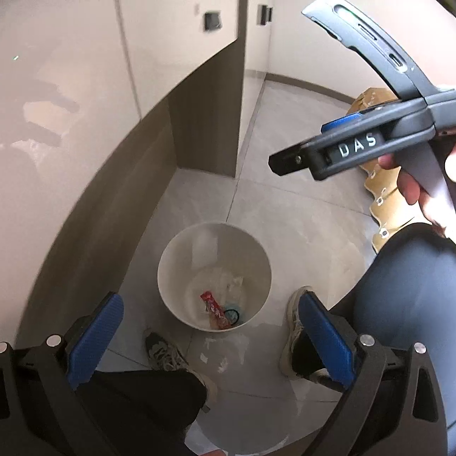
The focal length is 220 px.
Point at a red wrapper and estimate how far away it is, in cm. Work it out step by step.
Position in the image: (217, 317)
Endpoints: (203, 292), (224, 329)
Size in the image = sqrt((224 - 203)^2 + (329 - 292)^2) = 43 px
Physical size ≈ 12.5 cm
Distance from the camera = focal length * physical size / size in the image = 220 * 12.5 / 43 = 64.0 cm
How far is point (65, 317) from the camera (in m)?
0.41
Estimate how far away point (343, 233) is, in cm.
78.3
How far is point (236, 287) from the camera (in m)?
0.66
